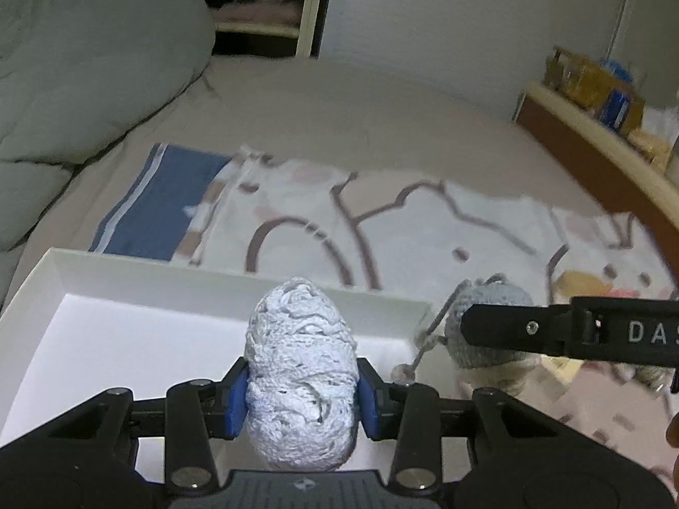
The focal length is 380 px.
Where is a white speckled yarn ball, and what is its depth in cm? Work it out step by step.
Pixel: (299, 375)
Edge pixels: (249, 376), (357, 373)
Span in the image = sqrt((357 - 249)^2 + (376 - 373)^2) = 108 px
Physical span: about 3.7 cm
Depth = focal length * physical span / span in the image = 380 * 3.7 / 108 = 13.0 cm
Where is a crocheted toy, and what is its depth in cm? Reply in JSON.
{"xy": [495, 294], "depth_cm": 16.4}
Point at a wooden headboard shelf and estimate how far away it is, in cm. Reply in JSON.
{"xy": [611, 145], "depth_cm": 55.8}
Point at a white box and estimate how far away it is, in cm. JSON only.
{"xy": [223, 286], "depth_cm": 28.1}
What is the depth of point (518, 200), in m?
0.50
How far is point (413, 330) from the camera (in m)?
0.30
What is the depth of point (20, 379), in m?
0.22
